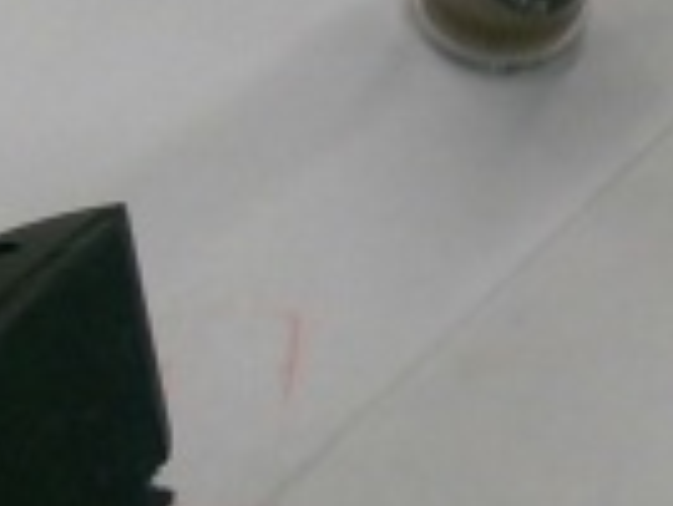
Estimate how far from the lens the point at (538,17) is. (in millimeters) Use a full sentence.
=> The point at (538,17) sits 243 millimeters from the camera.
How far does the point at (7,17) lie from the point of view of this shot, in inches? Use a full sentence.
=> The z-distance from the camera to the point at (7,17) is 10.4 inches.
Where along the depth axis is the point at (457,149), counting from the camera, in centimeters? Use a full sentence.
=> The point at (457,149) sits 24.5 centimeters from the camera.
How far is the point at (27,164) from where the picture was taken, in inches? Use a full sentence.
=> The range from the camera to the point at (27,164) is 9.6 inches.
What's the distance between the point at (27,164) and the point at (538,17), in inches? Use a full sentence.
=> Taking depth into account, the point at (27,164) and the point at (538,17) are 4.3 inches apart.
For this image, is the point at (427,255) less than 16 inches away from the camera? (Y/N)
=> Y
